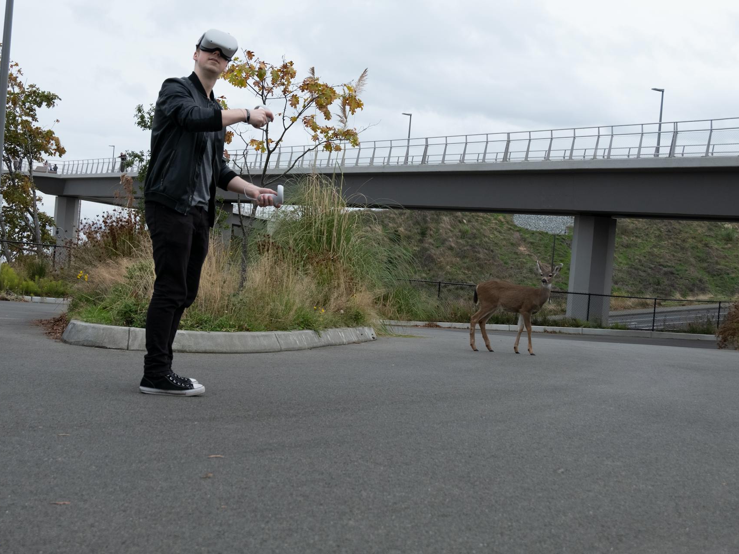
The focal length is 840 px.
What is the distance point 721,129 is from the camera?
30.4 meters

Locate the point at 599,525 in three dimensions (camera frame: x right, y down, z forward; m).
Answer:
(0.93, 1.00, 3.35)

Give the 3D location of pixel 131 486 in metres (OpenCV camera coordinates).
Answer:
(-0.97, 0.86, 3.44)

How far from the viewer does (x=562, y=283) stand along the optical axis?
6516cm

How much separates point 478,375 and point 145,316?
3.73 metres

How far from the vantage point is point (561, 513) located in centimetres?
347

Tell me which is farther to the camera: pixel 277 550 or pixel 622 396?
pixel 622 396

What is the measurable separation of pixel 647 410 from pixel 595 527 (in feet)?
11.4

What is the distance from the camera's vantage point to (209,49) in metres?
5.83

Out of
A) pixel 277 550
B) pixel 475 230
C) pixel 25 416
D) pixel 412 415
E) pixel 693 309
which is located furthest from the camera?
pixel 475 230

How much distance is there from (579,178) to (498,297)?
25248mm

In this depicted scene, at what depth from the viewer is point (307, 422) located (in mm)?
5073

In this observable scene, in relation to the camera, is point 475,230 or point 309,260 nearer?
point 309,260

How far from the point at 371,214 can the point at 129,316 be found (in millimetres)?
6724

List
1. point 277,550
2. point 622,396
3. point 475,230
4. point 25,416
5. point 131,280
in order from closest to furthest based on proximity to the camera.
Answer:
1. point 277,550
2. point 25,416
3. point 622,396
4. point 131,280
5. point 475,230

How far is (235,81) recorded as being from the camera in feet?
48.2

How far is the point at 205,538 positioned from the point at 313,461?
1.20m

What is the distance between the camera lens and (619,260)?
7157 centimetres

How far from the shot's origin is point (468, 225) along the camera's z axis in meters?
75.8

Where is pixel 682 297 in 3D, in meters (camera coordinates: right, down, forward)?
(24.31, 1.63, 64.65)

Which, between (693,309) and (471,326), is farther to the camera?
(693,309)

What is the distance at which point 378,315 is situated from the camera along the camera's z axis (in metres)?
13.8

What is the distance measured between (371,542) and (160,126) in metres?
3.67
